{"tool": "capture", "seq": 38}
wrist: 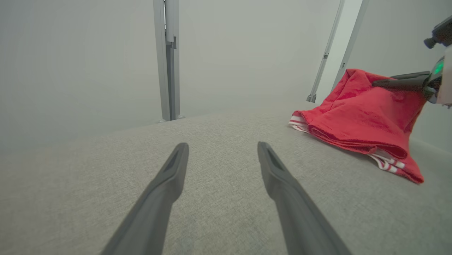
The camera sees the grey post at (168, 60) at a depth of 21 inches.
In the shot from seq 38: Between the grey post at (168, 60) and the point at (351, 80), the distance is 19 inches.
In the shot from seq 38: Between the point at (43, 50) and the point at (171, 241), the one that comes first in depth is the point at (171, 241).
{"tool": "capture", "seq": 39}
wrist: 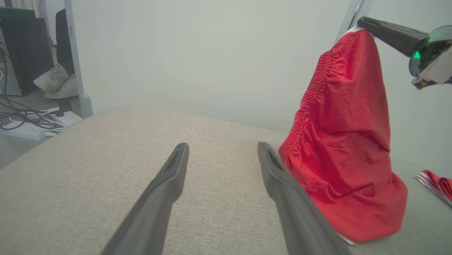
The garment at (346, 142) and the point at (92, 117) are 20 inches apart.
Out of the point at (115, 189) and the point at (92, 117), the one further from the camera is the point at (92, 117).
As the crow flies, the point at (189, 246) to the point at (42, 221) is 6 inches.
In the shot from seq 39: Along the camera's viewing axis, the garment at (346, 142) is 9 inches out.
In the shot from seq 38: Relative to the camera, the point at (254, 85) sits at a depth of 32 inches.
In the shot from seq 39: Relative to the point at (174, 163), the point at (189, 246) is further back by 4 inches.
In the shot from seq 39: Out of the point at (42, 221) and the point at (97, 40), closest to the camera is the point at (42, 221).
